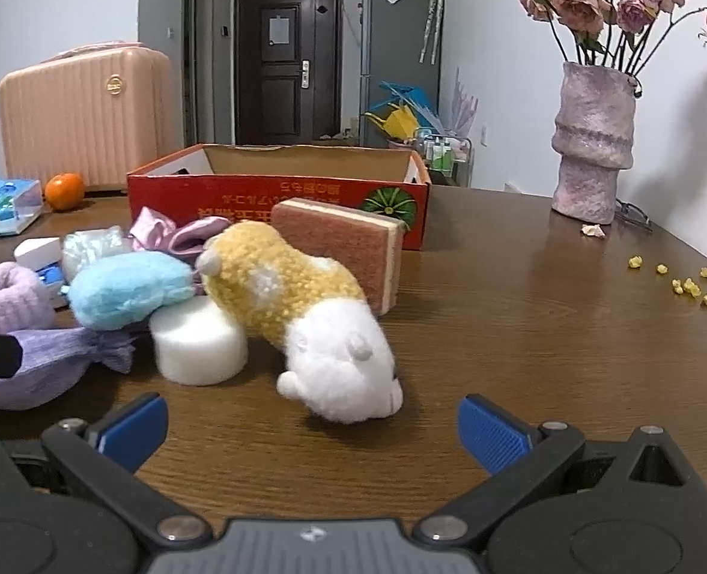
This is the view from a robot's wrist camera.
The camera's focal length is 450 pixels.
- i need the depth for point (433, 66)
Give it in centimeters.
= 287.5
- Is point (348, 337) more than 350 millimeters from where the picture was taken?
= No.
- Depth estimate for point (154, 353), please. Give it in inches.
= 10.7
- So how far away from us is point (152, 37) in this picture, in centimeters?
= 254.4
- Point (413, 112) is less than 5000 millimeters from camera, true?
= Yes.
